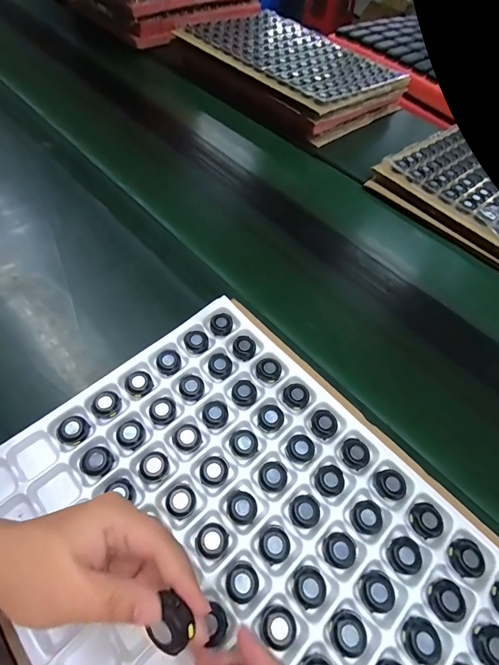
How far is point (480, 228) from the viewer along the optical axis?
2.098 feet

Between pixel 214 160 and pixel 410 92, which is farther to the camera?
pixel 410 92

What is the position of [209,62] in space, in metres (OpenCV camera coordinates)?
(-0.100, -0.666, 0.861)

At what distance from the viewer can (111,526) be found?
20.4cm

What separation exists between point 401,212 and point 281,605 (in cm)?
68.6

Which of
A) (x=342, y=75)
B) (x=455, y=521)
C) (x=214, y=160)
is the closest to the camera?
(x=455, y=521)

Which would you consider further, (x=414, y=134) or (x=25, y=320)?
(x=414, y=134)

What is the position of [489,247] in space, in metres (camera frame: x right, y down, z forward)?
(0.423, -0.149, 0.632)

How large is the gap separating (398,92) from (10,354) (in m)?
1.06

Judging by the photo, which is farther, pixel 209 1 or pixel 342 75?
pixel 209 1

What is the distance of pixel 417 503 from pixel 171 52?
3.768ft

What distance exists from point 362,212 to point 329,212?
0.240ft

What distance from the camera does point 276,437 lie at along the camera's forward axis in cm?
38.2

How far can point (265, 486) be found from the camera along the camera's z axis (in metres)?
0.36

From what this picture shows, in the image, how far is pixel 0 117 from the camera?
71.5cm

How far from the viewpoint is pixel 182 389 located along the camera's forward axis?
39.8 centimetres

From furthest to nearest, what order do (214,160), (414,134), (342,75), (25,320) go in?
(414,134), (342,75), (214,160), (25,320)

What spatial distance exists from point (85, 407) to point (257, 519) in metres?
0.22

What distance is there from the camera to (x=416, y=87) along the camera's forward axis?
1.00m

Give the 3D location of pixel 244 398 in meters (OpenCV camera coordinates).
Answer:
(-0.006, 0.075, 0.393)

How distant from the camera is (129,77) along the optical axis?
3.429 ft

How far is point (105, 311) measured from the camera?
1.767ft

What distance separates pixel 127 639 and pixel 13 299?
420 mm
